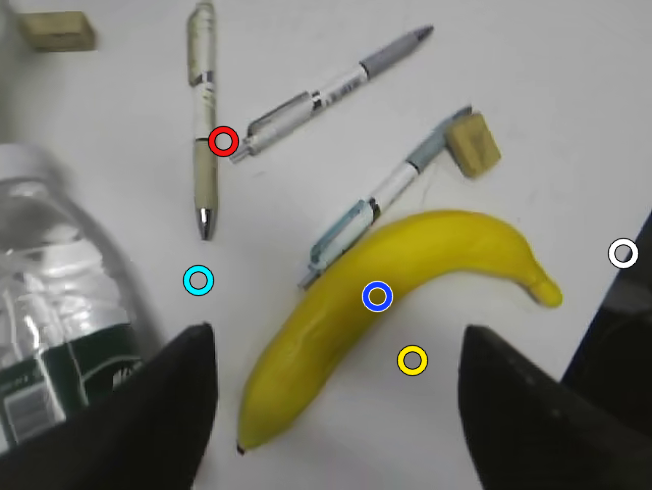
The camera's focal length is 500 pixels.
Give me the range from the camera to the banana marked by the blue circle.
0.25 meters or so.
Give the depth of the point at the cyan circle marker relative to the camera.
I'd estimate 0.27 meters.
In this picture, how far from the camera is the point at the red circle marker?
The depth is 0.28 meters.
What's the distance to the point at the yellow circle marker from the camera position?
0.27 meters.
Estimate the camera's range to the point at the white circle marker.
It's 0.30 meters away.
